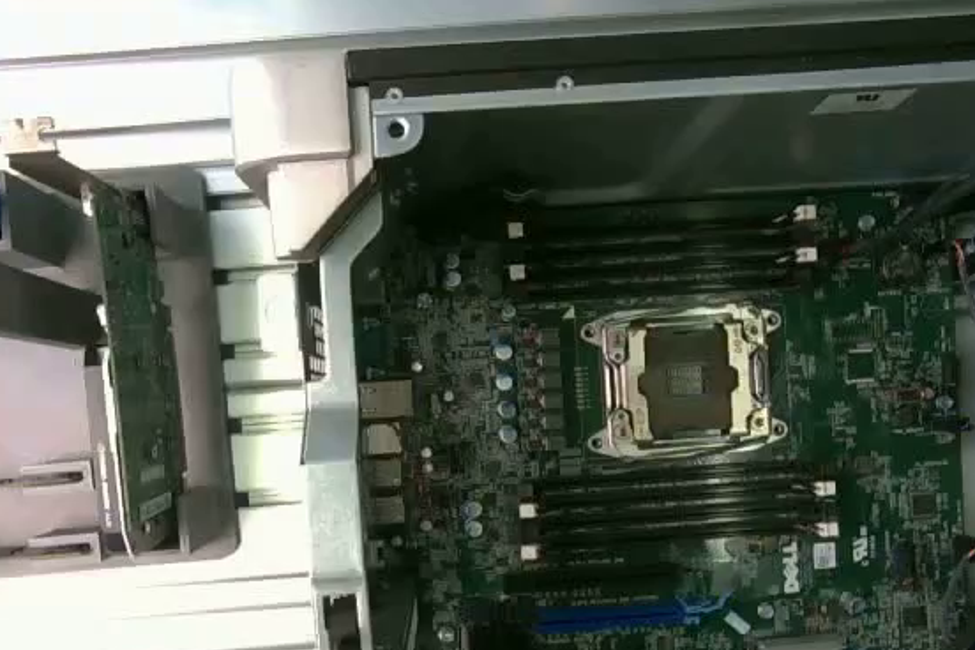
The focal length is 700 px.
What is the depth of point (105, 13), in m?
0.367
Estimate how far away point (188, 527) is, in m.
0.329
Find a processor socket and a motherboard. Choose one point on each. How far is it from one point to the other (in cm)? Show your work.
Processor socket: pixel (686, 380), depth ≈ 35.1 cm
Motherboard: pixel (663, 424), depth ≈ 35.1 cm
Gap in the image plane ≈ 2.5 cm
Depth gap = 35.1 − 35.1 = 0.0 cm
Straight-line distance = √(gap in the image plane² + depth gap²) = √(2.5² + 0.0²) = 2.5 cm
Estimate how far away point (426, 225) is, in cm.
35.0
